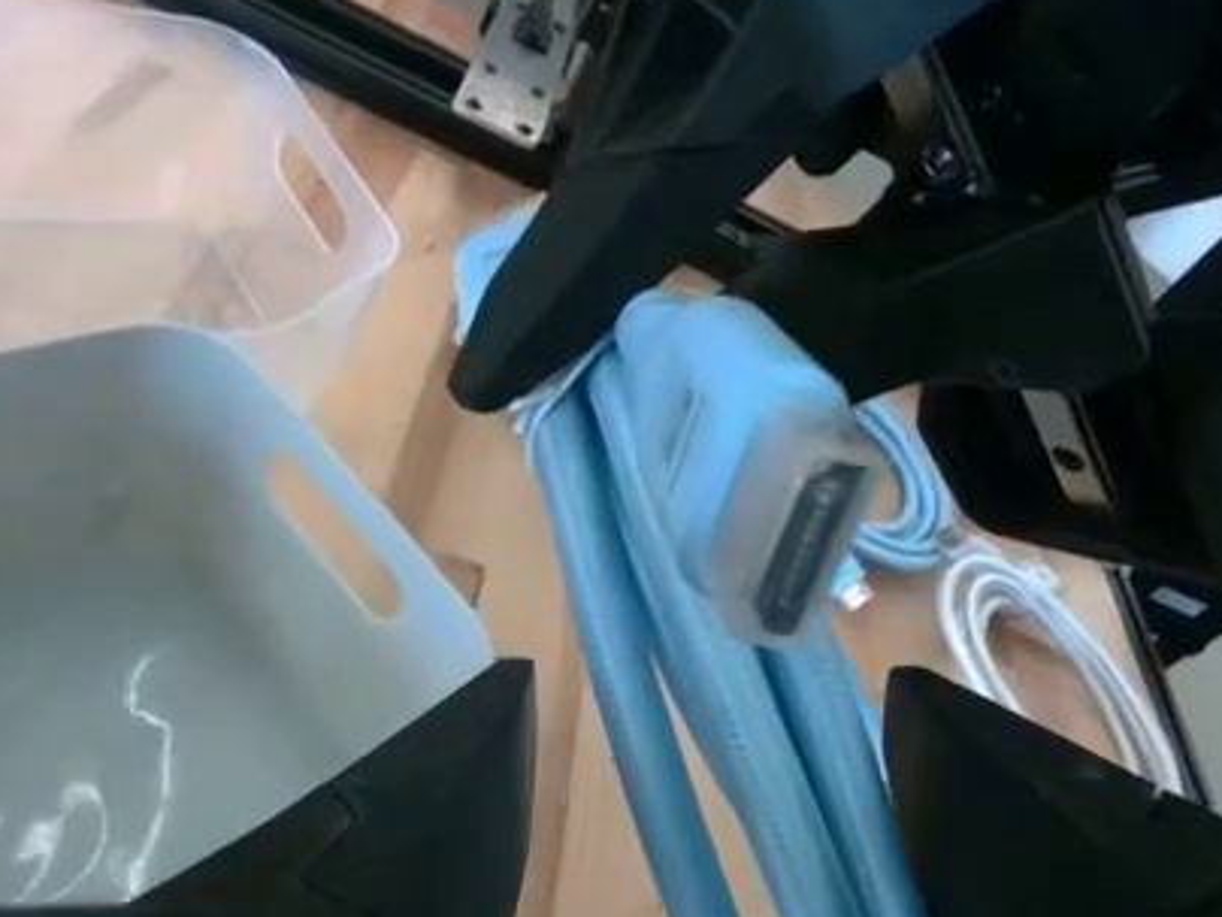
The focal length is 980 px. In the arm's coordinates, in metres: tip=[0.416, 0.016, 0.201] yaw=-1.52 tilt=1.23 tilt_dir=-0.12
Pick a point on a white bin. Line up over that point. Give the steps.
White bin: pixel (10, 588)
Going straight down, the gripper lands at: (712, 706)
Offset right in the picture ≈ -0.120 m
Offset up in the picture ≈ 0.125 m
Picture right, in the arm's axes = (cos(yaw), sin(yaw)) = (cos(-1.52), sin(-1.52)) = (0.051, -0.999)
Picture up, in the arm's axes = (-sin(yaw), cos(yaw)) = (0.999, 0.051)
Move = offset right * picture right + offset up * picture up = -0.120 * (0.051, -0.999) + 0.125 * (0.999, 0.051) = (0.119, 0.126) m
Goal = tip + move = (0.416, 0.016) + (0.119, 0.126) = (0.535, 0.142) m
Distance to move = sqrt(0.119^2 + 0.126^2) = 0.173 m
Already lined up (within 0.02 m)? 0.173 >= 0.02, so no
